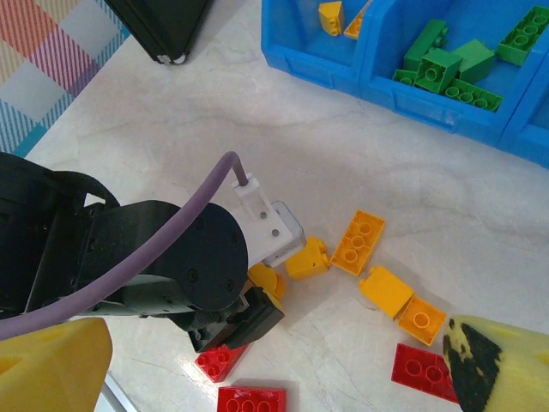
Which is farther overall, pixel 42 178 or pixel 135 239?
pixel 42 178

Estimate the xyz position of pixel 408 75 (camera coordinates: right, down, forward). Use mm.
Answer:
(162, -155, 393)

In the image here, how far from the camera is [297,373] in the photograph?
33.3 cm

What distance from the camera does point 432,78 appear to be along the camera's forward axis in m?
0.367

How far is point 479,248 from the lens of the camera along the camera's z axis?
32.3 cm

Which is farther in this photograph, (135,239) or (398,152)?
(398,152)

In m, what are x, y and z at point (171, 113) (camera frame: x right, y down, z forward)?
(-0.159, -0.151, 0.542)

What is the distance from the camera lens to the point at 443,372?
10.92 inches

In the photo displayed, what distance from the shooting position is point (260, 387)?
1.111ft

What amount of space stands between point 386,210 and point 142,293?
277 mm

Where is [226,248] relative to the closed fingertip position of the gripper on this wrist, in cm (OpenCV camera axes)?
(-2.6, -1.3, 9.0)

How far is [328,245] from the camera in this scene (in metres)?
0.373

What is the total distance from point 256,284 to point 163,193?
0.220 m

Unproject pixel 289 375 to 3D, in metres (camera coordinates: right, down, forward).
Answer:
(0.019, 0.168, 0.334)

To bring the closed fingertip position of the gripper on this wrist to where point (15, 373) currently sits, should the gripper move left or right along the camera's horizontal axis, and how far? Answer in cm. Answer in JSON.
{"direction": "left", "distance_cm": 5.0}

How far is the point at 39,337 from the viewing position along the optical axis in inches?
3.06

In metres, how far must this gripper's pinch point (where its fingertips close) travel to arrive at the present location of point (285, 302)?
0.280

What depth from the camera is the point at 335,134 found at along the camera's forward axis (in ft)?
1.395

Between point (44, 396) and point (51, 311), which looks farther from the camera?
point (51, 311)

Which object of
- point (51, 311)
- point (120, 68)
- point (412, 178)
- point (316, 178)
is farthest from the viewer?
point (120, 68)

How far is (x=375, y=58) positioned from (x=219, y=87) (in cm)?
26.1

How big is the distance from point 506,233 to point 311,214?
0.635ft

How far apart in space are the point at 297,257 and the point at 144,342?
0.216 metres

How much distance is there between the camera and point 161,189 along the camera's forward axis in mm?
485

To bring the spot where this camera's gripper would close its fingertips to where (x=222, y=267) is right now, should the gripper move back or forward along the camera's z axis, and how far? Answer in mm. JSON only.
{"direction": "forward", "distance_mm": 86}

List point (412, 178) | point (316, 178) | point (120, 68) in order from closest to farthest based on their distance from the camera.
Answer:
point (412, 178)
point (316, 178)
point (120, 68)

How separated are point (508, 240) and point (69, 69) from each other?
800 mm
